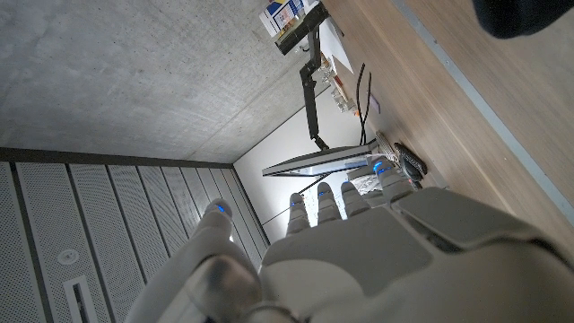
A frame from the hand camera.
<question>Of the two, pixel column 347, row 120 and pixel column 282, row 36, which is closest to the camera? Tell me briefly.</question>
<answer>Looks like pixel column 282, row 36.</answer>
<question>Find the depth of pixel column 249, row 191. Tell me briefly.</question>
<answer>260.2 cm.</answer>
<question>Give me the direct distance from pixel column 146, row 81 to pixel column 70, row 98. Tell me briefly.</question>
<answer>Around 33.2 cm, point to point.</answer>
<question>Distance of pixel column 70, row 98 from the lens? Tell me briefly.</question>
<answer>That's 96.2 cm.</answer>
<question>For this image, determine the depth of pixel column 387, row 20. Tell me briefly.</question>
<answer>31.3 cm or so.</answer>
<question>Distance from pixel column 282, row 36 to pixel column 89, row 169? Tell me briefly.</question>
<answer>roughly 139.7 cm</answer>
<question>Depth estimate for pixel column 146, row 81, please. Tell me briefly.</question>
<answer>Estimated at 109.7 cm.</answer>
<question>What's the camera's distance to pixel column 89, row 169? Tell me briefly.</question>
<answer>I'd say 123.5 cm.</answer>
